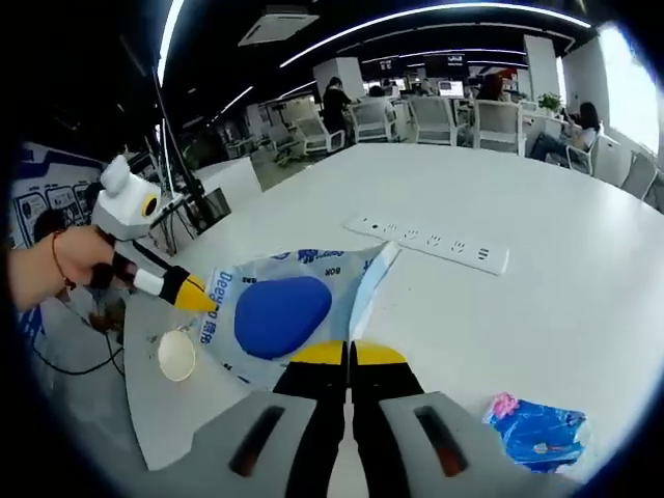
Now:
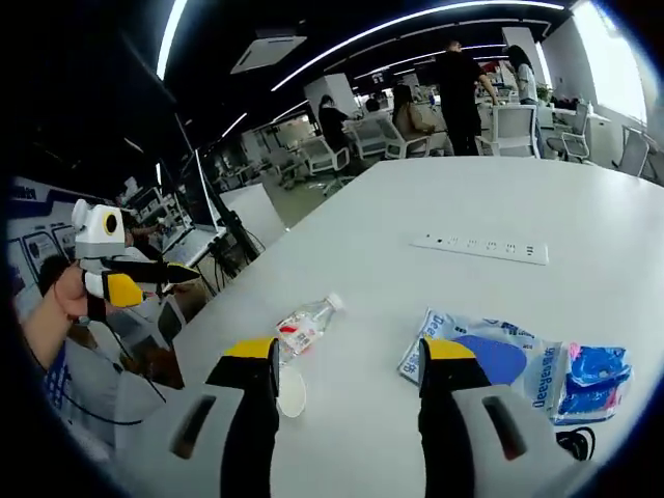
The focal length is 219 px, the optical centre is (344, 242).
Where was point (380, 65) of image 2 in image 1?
[392, 54]
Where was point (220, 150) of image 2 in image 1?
[223, 122]
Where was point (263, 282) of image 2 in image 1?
[206, 250]
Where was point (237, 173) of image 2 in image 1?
[235, 146]
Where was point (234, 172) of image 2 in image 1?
[234, 144]
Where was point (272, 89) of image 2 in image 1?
[280, 66]
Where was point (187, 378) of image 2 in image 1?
[128, 331]
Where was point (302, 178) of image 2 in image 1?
[297, 157]
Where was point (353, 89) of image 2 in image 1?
[363, 75]
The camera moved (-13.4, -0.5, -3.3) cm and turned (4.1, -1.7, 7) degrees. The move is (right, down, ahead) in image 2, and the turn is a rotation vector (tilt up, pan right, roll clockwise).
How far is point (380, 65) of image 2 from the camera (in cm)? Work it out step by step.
In image 1: (392, 54)
Lens distortion: too large to triangulate
Depth by eye: about 396.4 cm
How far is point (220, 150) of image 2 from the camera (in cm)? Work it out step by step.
In image 1: (223, 122)
Lens distortion: too large to triangulate
Depth by eye: about 450.3 cm
